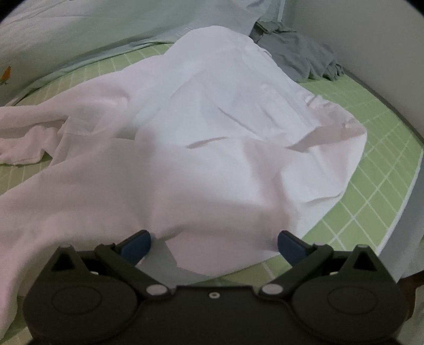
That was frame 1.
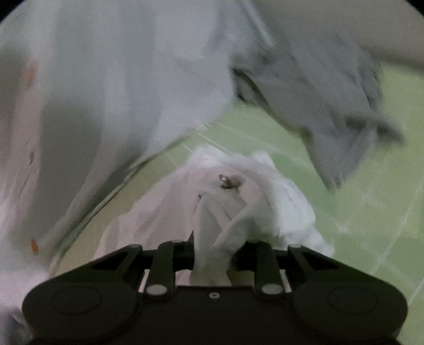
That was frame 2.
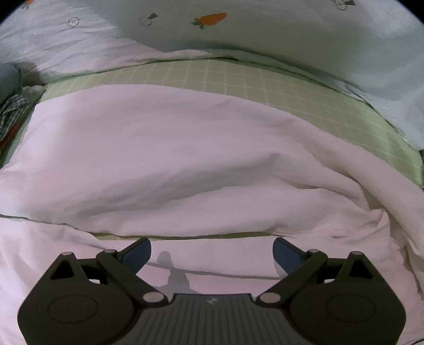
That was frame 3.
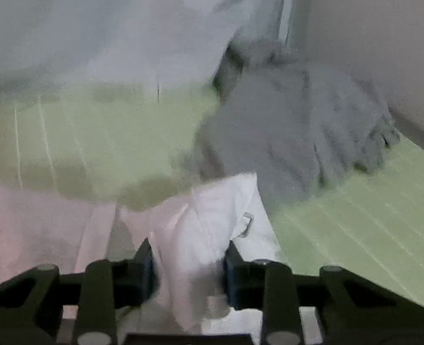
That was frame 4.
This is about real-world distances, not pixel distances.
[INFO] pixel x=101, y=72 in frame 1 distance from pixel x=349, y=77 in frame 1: 68.3 centimeters.
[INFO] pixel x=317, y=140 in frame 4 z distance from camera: 32.1 centimeters.
